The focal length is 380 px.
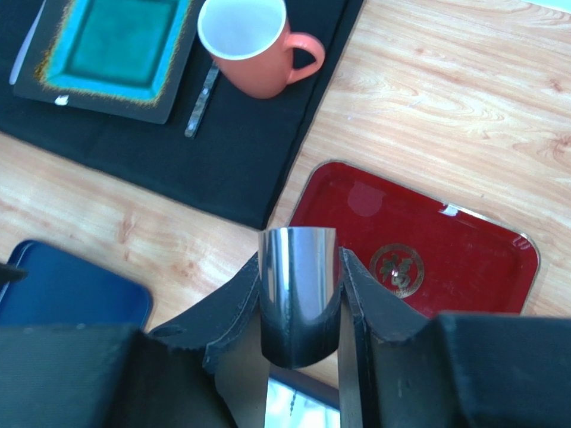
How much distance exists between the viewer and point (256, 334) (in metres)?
0.097

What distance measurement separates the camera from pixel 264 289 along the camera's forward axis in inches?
4.24

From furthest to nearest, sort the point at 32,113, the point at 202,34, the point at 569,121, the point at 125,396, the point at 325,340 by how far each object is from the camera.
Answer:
the point at 32,113 > the point at 569,121 > the point at 202,34 > the point at 325,340 > the point at 125,396

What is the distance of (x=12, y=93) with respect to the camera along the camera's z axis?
485 mm

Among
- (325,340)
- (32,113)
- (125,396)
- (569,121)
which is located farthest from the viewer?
(32,113)

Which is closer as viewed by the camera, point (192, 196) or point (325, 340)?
point (325, 340)

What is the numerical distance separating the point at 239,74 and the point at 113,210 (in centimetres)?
22.0

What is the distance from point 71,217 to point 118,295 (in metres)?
0.114

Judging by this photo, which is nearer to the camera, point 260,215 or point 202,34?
point 202,34

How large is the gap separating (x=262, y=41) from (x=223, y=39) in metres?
0.046

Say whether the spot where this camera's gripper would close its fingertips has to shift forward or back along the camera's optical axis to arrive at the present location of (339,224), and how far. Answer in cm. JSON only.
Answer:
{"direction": "forward", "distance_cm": 25.6}

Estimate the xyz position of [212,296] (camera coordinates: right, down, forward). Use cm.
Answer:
(-1.8, 2.1, 9.7)

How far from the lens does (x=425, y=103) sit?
0.416 m

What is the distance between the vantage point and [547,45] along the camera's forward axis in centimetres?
40.5

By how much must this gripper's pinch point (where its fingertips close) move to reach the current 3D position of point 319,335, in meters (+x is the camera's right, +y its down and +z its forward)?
(0.004, 0.018, -0.040)

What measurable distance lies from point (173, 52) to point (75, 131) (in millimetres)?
153

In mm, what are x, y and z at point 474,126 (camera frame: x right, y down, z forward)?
(205, -94, 403)

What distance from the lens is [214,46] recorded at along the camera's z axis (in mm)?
365

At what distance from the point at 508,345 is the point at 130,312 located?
0.451 meters

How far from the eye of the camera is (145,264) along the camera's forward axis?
0.438 metres

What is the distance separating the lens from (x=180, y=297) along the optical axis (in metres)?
0.424

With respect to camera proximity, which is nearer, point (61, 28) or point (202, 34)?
point (202, 34)

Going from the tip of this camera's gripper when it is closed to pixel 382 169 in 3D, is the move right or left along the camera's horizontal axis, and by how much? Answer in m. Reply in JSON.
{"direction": "right", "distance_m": 0.099}

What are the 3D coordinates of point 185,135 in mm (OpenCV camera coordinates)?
(-115, -91, 449)

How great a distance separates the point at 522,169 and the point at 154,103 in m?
0.410

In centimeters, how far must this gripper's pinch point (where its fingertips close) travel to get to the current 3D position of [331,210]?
26.5

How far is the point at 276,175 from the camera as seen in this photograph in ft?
1.367
